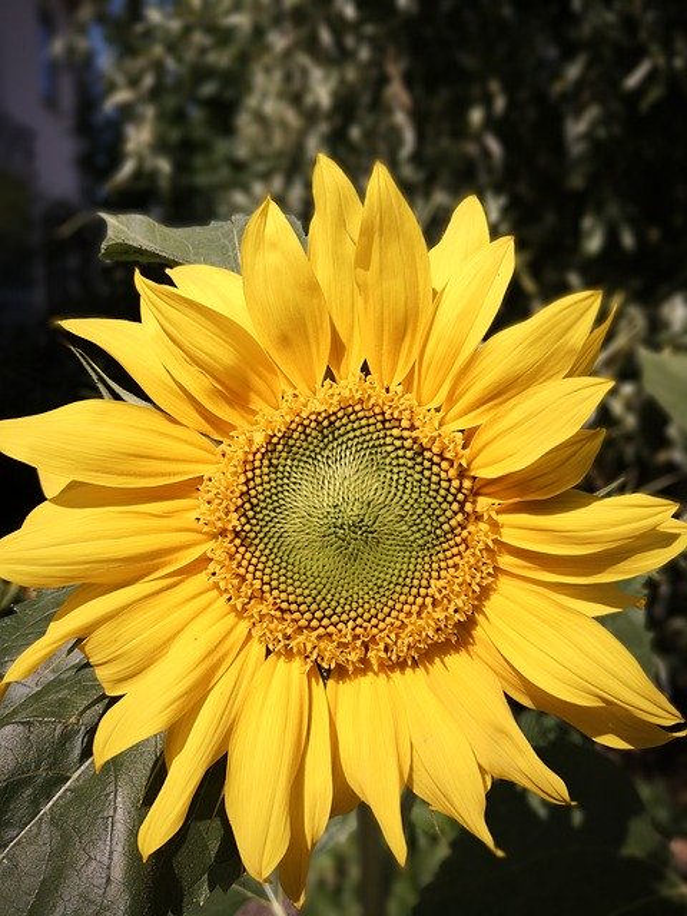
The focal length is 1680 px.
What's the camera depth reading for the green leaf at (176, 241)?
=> 596 mm from the camera.
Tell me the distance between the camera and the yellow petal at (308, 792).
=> 550 mm.
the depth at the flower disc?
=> Looks like 598 mm.
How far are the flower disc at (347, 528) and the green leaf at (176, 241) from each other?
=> Approximately 119 mm.
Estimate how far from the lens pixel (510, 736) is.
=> Its depth is about 547 mm.
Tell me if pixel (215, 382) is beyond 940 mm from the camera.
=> No.
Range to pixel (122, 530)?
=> 555 mm from the camera.
